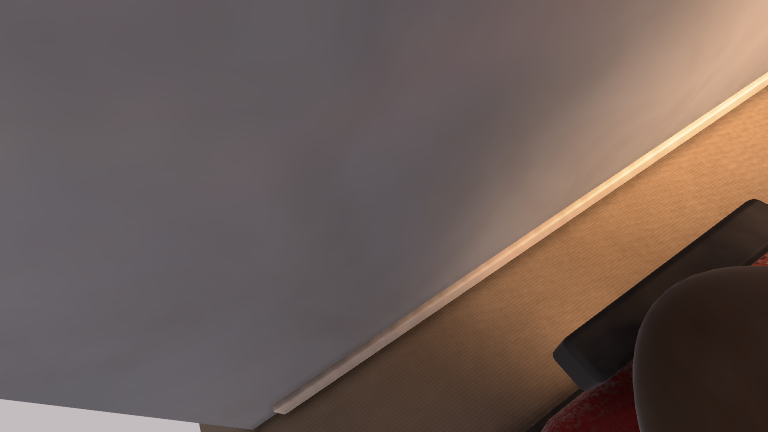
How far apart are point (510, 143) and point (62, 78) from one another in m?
0.683

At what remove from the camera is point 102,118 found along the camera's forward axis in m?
0.320

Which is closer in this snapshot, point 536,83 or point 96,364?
point 96,364

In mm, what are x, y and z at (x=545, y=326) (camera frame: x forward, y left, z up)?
(1054, -492, -337)

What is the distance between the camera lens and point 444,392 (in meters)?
1.005

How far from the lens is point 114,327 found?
1.624ft

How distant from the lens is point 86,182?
1.145 ft

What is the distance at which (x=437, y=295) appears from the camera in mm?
1089

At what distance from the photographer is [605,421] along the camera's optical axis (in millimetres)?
441

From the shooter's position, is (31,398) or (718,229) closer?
(718,229)

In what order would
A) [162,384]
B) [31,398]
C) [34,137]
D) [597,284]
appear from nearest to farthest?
[34,137], [31,398], [162,384], [597,284]

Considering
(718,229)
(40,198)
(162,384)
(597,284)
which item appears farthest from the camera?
(597,284)

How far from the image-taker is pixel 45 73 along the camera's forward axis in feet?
0.917

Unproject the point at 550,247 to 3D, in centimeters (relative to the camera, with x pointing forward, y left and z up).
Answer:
(119.3, -57.4, -10.9)

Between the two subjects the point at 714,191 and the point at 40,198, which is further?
the point at 714,191

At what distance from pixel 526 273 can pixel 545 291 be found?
0.080m

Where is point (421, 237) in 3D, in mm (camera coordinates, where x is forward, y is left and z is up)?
(789, -86, -49)

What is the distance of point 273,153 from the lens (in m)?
0.439

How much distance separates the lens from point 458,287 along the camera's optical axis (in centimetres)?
109.6

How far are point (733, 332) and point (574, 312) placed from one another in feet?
2.709

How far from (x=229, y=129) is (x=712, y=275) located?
53.3 centimetres

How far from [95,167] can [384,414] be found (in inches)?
37.43

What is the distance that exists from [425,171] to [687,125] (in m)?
1.244
